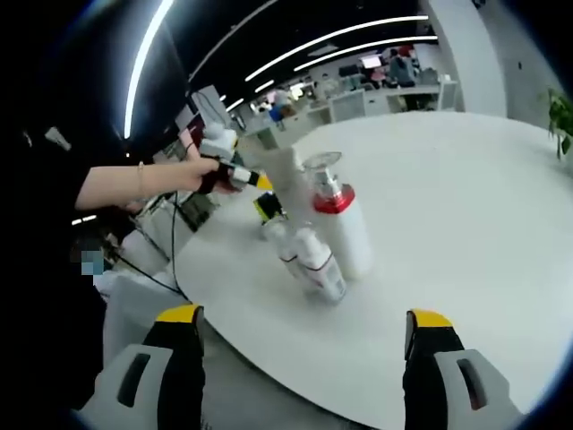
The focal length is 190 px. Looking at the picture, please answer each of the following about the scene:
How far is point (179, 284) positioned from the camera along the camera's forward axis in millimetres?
407

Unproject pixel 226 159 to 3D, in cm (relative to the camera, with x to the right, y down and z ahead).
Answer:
(-14.0, -12.5, 33.9)

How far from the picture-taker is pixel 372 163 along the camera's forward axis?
473mm

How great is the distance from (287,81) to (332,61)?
1.329 m

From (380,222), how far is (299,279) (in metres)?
0.172

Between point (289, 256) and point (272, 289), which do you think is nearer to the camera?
point (289, 256)

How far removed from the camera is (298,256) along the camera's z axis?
0.618ft

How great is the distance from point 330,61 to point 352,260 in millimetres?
5270

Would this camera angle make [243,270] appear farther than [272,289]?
Yes

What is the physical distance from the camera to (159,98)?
20.13 inches

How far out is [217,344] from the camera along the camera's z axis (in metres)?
0.249

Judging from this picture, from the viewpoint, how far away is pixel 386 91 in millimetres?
1913

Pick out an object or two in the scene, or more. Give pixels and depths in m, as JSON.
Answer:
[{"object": "pale sachet", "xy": [285, 172], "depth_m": 0.183}, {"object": "red collar", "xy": [334, 202], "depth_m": 0.171}]

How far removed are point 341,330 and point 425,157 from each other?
0.461 meters

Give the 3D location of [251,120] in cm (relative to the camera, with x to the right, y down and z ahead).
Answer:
(-86.2, -190.7, 309.9)

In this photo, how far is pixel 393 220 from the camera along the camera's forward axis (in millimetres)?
290

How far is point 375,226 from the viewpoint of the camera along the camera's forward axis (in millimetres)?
300

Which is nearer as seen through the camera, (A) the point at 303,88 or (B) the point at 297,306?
(B) the point at 297,306
